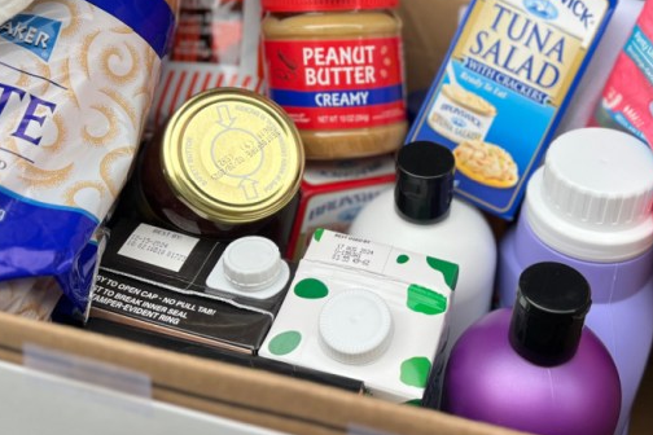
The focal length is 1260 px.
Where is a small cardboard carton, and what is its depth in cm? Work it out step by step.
Position in the image: (364, 315)
Opposite edges: (281, 307), (445, 320)
Apparent span = sqrt((445 - 281)**2 + (320 - 307)**2) = 165 px
Actual span ~ 7.5 cm
Depth = focal length * actual span / apparent span = 1260 * 7.5 / 165 = 57.3 cm
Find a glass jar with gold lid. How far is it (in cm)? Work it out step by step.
Position in the image: (223, 167)
Opposite edges: (139, 188), (302, 148)
Apparent span = sqrt((302 - 139)**2 + (188 - 148)**2) = 168 px
Actual span ~ 8.3 cm
Depth = focal length * actual span / apparent span = 1260 * 8.3 / 168 = 62.2 cm
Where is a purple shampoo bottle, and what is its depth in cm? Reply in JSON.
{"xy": [595, 242], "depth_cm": 62.2}
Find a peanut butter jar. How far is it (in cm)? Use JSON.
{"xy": [337, 62], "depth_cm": 65.9}
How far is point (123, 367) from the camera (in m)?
0.493
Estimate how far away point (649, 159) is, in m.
0.636
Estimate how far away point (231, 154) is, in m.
0.622
